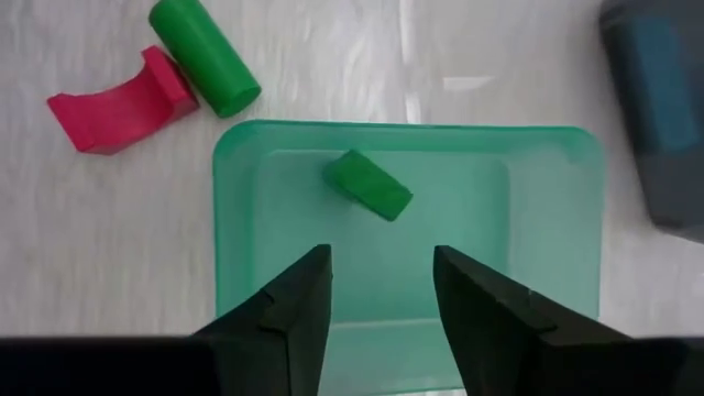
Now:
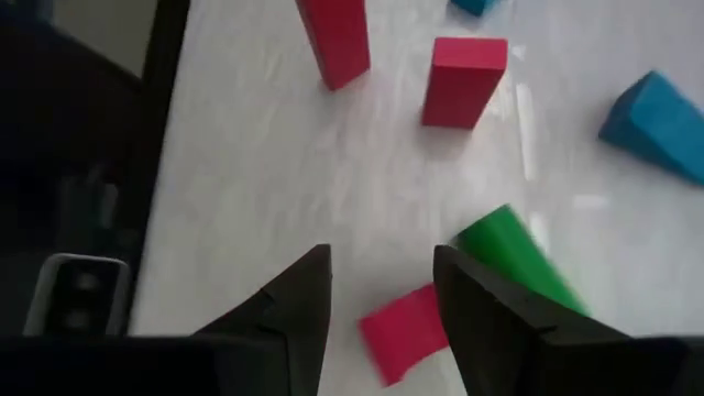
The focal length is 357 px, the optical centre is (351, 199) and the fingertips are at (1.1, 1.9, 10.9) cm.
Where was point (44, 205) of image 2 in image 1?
out of view
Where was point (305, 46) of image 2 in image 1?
out of view
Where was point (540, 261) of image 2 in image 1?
[227, 46]
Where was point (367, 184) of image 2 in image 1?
out of view
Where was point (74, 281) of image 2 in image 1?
out of view
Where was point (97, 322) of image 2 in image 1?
out of view
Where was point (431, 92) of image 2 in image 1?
out of view
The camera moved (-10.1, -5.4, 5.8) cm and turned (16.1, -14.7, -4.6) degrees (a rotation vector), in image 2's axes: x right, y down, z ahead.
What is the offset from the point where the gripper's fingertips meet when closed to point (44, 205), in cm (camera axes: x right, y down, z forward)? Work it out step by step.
In image 1: out of view, so can't triangulate
Depth by eye ≈ 21.7 cm
Right of the camera ≈ -18.9 cm
Down from the camera ≈ 0.4 cm
Offset = (right, down, depth) − fingertips = (-18.9, 0.4, 21.7) − (1.1, 1.9, 10.9) = (-20.0, -1.5, 10.8) cm
If I closed now, would that point be between the fingertips? no
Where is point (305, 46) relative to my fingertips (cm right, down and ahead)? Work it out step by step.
In image 1: out of view, so can't triangulate
Depth by eye ≈ 23.3 cm
Right of the camera = (x − centre x) × depth / focal length = (305 − 351) × 23.3 / 357 = -3.0 cm
Down from the camera = (y − centre y) × depth / focal length = (46 − 199) × 23.3 / 357 = -10.0 cm
Offset = (right, down, depth) − fingertips = (-3.0, -10.0, 23.3) − (1.1, 1.9, 10.9) = (-4.1, -11.9, 12.4) cm
If I closed now, would that point be between the fingertips? no
